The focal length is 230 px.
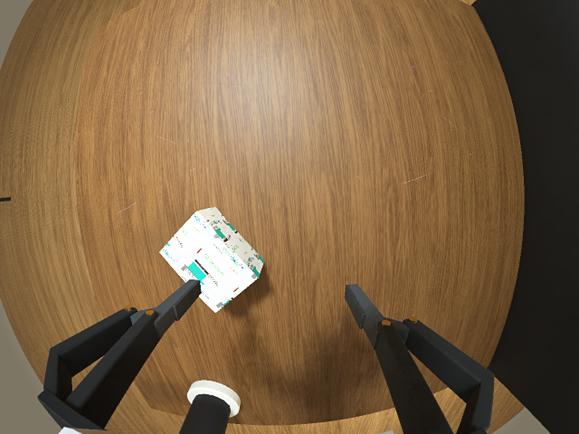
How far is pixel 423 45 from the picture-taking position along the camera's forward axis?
22.1cm

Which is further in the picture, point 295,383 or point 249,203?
point 295,383

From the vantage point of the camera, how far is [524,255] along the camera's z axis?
0.250m

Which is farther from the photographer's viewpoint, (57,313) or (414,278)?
(57,313)

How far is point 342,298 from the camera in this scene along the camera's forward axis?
0.260m

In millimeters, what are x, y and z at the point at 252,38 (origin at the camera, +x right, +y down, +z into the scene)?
(-47, -229, 223)

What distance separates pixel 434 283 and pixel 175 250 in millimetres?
325

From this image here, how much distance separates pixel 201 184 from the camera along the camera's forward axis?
0.803ft

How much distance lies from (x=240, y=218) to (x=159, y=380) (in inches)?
13.50

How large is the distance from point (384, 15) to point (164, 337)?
583 millimetres

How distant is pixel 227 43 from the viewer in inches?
8.81

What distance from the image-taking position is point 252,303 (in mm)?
261

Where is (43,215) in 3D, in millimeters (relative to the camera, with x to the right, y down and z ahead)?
(-1896, -10, 989)

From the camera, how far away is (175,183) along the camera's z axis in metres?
0.244

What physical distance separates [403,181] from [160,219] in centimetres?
30.0

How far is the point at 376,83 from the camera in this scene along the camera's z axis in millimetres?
231

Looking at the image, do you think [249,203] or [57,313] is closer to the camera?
[249,203]
